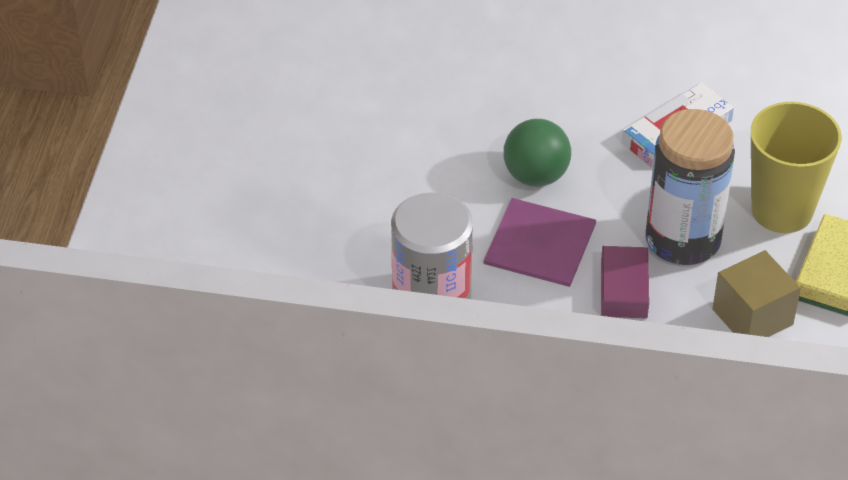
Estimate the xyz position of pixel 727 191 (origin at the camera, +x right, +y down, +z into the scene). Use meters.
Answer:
(0.281, -0.045, 2.008)

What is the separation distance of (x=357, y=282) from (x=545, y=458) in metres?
0.745

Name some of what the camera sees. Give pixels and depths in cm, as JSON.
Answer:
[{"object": "can", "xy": [432, 246], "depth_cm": 193.2}, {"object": "ball", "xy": [537, 152], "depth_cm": 208.2}]

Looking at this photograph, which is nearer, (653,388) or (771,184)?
(653,388)

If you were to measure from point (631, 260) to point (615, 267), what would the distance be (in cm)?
1.8

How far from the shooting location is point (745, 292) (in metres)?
1.969

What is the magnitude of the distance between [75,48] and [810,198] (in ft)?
5.328

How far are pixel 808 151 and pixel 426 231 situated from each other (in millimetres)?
401

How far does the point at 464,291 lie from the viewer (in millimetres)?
1995

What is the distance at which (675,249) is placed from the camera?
6.697ft

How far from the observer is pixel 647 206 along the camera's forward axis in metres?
2.113

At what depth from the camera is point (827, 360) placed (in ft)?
4.013

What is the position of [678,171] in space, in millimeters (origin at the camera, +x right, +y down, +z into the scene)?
(231, -62, 1968)

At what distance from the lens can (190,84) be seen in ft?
7.308

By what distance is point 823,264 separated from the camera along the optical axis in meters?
2.030

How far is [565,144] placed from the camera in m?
2.096

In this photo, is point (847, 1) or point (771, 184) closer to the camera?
point (771, 184)

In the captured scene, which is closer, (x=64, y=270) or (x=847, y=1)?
(x=64, y=270)
